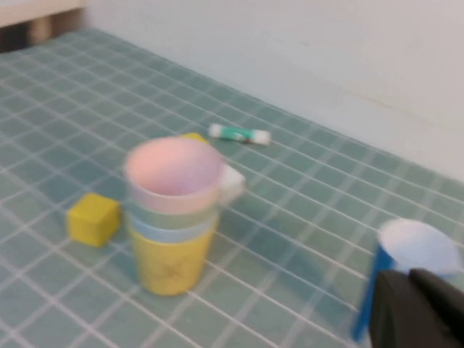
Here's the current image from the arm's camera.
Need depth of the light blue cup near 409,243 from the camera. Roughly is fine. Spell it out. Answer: three hundred twenty-eight millimetres
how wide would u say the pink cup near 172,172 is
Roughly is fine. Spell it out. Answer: seventy-four millimetres
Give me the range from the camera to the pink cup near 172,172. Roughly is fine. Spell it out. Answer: three hundred seventy-nine millimetres
